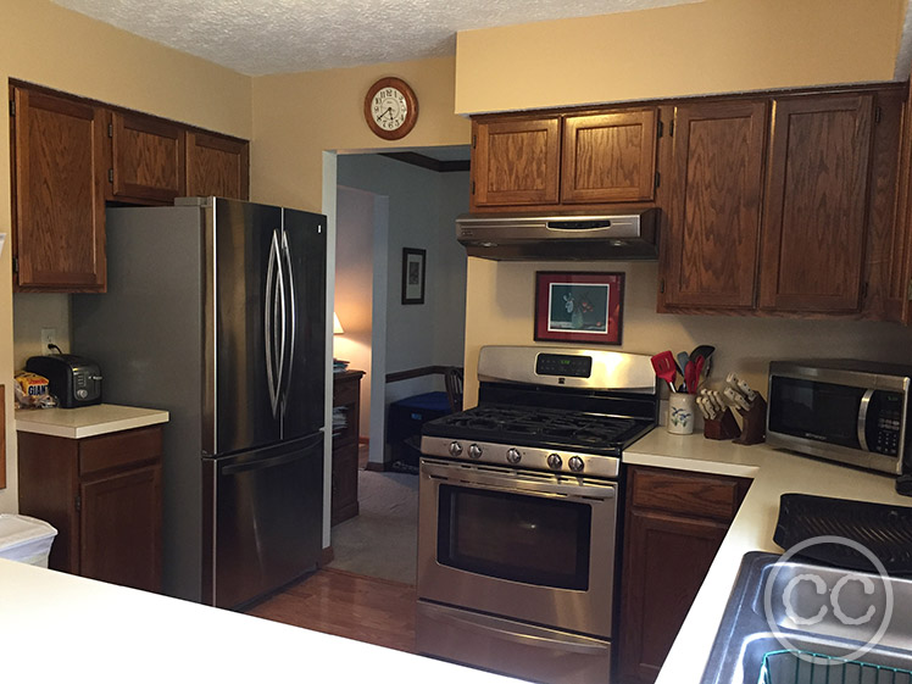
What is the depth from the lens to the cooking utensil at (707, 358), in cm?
309.0
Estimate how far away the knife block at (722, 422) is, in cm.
297.9
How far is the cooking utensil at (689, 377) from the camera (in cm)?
304.7
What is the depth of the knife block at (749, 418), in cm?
290.6
